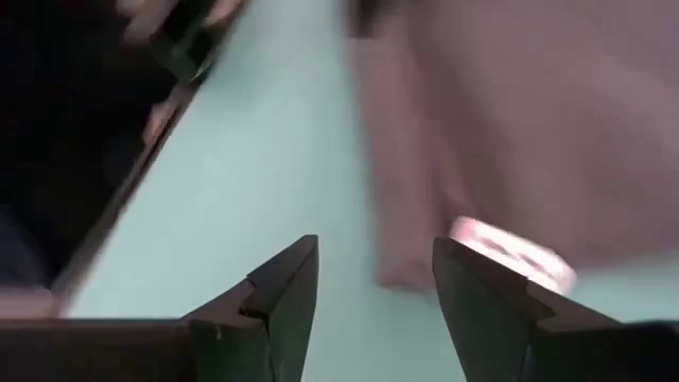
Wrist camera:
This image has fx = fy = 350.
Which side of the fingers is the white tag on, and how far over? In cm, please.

right: 8.4 centimetres

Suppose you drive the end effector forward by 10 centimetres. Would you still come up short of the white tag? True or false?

false

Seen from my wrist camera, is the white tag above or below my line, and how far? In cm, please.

down: 3.9 centimetres

